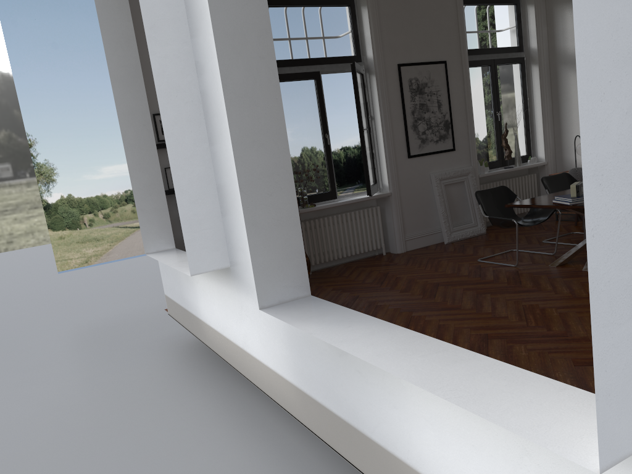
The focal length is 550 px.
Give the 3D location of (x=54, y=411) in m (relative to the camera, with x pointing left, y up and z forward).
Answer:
(2.44, -1.52, 5.09)

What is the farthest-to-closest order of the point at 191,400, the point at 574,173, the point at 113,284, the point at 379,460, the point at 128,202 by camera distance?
the point at 113,284
the point at 128,202
the point at 574,173
the point at 191,400
the point at 379,460

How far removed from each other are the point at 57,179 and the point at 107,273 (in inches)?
158

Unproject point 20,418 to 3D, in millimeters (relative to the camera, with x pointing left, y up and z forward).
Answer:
(2726, -1567, 5050)

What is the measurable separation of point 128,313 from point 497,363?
7.55m

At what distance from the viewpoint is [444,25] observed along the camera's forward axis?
8023mm

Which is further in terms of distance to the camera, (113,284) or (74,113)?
(113,284)

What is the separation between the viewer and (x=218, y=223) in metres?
3.93

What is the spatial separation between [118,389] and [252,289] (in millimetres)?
2566

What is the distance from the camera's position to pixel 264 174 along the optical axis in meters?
2.70

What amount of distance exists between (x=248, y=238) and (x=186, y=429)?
2.35 meters

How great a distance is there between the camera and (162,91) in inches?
145

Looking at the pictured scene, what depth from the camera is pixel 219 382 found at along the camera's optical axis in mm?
5229

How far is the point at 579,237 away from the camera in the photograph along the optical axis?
7300 mm

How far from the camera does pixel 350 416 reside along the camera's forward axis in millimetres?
2771

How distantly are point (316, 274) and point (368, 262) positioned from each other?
31.6 inches

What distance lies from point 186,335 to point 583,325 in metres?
4.57

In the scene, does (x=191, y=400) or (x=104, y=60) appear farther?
(x=104, y=60)

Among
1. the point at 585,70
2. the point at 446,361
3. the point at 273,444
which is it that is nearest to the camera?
the point at 585,70

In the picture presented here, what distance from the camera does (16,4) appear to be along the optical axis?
834 centimetres

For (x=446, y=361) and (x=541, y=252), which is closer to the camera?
(x=446, y=361)

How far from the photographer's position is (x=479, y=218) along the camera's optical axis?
8.45 meters

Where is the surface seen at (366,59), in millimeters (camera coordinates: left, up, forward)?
(-707, 2660, 7686)
